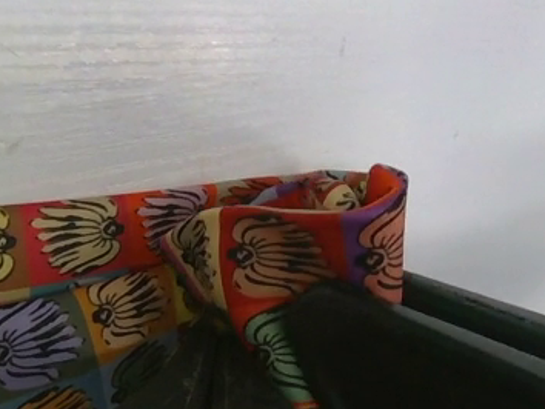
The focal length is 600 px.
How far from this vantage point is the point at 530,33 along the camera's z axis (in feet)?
0.67

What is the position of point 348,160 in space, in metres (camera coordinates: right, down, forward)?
(0.021, -0.012, 0.168)

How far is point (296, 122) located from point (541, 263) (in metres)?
0.12

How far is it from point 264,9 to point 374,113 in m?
0.04

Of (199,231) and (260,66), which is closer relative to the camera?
(199,231)

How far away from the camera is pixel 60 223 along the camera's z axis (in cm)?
12.3

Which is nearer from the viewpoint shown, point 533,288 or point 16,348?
point 16,348

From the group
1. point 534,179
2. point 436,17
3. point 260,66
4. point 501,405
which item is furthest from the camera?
point 534,179

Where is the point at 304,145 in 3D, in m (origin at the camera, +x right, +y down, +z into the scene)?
(0.008, -0.015, 0.159)

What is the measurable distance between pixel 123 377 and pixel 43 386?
18 mm

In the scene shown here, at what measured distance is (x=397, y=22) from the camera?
0.566ft

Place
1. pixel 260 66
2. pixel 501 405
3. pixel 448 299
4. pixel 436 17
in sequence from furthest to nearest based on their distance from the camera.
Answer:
1. pixel 436 17
2. pixel 260 66
3. pixel 448 299
4. pixel 501 405

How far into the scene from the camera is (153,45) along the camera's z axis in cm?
13.4

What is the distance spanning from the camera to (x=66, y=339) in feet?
0.41

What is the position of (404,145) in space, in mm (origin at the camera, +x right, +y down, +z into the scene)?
(38, -17, 179)

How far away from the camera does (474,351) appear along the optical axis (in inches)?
3.23

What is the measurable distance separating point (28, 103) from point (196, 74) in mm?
38

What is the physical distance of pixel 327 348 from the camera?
0.10 metres

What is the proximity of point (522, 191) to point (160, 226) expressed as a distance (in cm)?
13.6

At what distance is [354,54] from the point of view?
0.543 feet

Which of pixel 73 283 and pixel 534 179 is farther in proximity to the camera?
pixel 534 179

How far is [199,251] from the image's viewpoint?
0.12 m
